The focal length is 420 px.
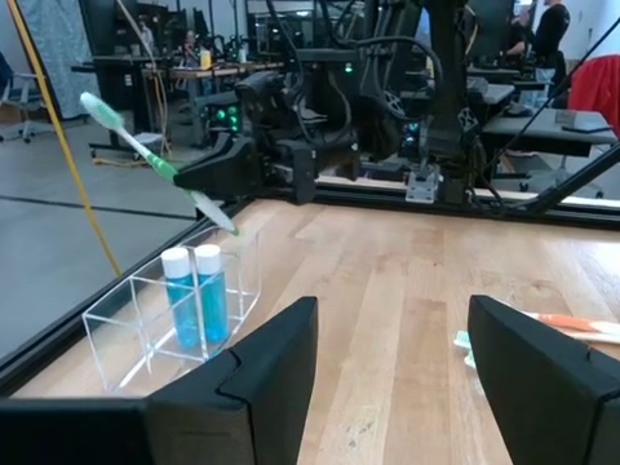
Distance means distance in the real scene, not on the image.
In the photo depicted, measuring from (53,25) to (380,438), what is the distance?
201.27 inches

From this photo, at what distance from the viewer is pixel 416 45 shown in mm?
500

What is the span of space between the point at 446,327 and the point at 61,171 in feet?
14.025

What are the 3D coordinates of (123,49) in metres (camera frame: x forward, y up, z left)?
(4.120, 1.719, 1.740)

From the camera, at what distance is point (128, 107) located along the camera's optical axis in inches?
168.21

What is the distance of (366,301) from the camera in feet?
1.531

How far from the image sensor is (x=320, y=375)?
36.3 cm

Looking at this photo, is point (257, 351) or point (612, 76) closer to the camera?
point (257, 351)

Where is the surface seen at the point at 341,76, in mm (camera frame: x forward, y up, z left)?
(426, 159, -33)

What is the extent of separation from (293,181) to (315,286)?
176mm

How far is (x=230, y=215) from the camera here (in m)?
0.699

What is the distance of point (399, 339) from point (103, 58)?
446.1cm

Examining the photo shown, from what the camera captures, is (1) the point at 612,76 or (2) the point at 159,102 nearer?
(1) the point at 612,76

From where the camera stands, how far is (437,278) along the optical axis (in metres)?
0.510

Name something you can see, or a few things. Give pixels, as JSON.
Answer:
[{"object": "green-and-white toothbrush", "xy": [147, 153]}]

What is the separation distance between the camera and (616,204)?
2.289 feet

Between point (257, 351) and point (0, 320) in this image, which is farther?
point (0, 320)

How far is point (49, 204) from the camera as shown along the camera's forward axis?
319.6cm
